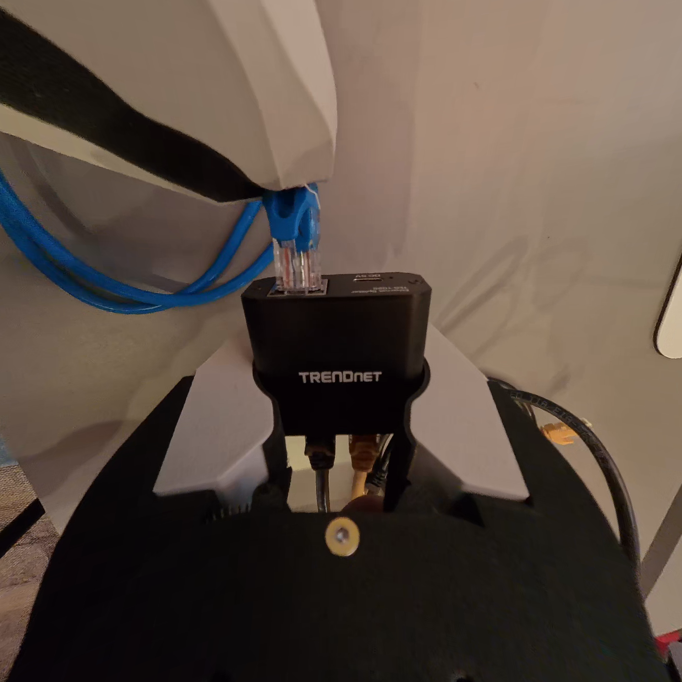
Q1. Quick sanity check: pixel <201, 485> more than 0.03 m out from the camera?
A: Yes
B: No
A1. A

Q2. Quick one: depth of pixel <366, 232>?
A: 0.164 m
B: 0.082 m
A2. A

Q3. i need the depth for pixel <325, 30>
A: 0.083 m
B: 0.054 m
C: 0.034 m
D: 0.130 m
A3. D

